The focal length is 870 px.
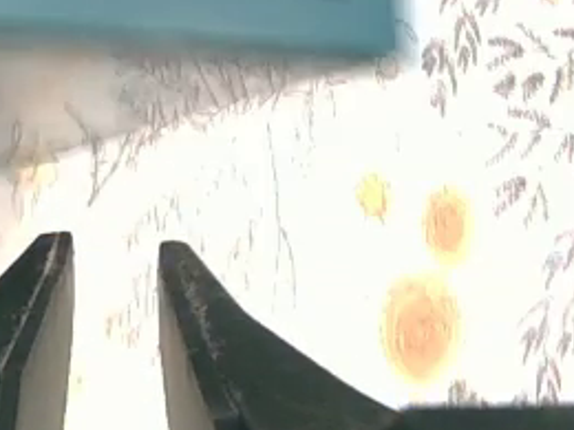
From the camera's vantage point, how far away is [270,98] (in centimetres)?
29.5

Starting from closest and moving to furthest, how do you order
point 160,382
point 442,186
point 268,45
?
1. point 268,45
2. point 160,382
3. point 442,186

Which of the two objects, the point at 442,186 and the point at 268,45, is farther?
the point at 442,186

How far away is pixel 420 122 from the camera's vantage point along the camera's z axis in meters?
0.343

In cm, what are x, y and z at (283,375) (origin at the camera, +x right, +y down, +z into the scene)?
(-0.1, 1.6, 8.9)

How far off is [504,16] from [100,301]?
21.3 centimetres

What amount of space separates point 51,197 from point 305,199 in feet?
0.309

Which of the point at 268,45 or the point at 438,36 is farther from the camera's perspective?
the point at 438,36

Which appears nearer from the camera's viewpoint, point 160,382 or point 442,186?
point 160,382

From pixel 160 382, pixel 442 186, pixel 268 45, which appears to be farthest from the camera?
pixel 442 186

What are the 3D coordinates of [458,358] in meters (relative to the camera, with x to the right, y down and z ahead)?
(0.063, 0.053, 0.348)

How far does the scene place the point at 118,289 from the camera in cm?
26.6

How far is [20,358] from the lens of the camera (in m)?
0.089

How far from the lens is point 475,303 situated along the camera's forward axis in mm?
355

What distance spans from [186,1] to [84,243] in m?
0.162

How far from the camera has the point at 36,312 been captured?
0.338 ft

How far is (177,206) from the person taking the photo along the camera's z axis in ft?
0.917

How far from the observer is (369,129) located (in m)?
0.328

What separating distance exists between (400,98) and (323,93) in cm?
3.6

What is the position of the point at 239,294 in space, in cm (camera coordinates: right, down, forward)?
(-1.6, 2.6, 29.2)

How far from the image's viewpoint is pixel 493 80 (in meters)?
0.368

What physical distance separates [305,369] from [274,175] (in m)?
0.212

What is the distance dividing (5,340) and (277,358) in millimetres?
30
